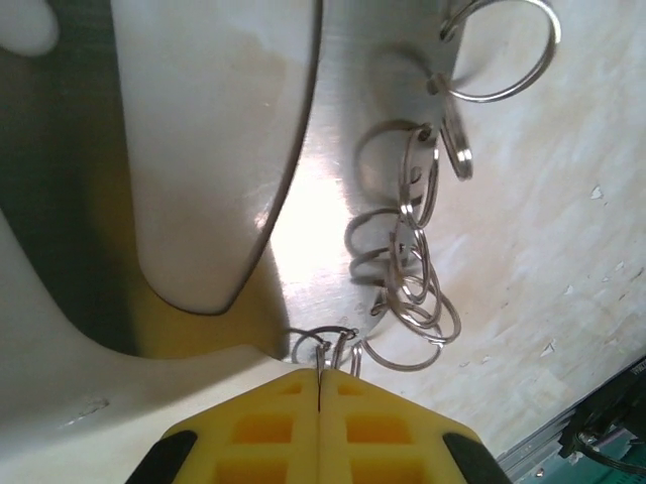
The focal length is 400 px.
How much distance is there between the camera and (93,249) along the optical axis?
0.215ft

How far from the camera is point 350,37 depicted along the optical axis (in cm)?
7.1

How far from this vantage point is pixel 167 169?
0.215 feet

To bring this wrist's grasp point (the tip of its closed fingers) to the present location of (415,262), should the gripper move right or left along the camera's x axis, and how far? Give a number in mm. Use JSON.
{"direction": "right", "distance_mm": 27}

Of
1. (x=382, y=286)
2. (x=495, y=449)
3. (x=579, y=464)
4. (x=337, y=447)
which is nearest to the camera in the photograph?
(x=337, y=447)

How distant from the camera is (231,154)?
0.230ft

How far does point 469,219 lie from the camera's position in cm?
11.8

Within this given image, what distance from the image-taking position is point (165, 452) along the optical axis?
0.059 meters

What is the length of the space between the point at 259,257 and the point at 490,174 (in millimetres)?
71

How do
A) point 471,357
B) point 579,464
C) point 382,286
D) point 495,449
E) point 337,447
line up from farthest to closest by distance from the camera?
point 579,464 → point 495,449 → point 471,357 → point 382,286 → point 337,447

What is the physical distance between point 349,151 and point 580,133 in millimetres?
92

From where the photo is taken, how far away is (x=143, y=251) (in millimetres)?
70

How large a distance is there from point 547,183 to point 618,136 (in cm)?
3.8

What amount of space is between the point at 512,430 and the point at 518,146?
213 millimetres

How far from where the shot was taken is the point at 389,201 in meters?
0.095

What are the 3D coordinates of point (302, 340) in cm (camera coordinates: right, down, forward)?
(-0.4, 2.5, 10.3)

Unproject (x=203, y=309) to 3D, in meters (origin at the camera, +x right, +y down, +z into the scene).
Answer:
(-0.024, 0.013, 0.083)

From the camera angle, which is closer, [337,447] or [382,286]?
[337,447]

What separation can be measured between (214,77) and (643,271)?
0.279m

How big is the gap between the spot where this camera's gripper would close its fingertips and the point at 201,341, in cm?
3.0

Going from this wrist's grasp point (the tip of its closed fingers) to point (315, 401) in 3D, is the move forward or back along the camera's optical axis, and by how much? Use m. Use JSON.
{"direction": "back", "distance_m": 0.019}

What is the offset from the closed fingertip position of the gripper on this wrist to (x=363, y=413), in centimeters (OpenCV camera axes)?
(0.8, -0.3, -2.2)

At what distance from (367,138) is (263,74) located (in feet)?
0.088

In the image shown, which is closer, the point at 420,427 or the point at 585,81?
the point at 420,427

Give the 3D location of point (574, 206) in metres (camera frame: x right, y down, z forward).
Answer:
(0.098, -0.015, 0.149)

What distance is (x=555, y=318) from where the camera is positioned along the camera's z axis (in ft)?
0.643

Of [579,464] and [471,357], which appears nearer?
[471,357]
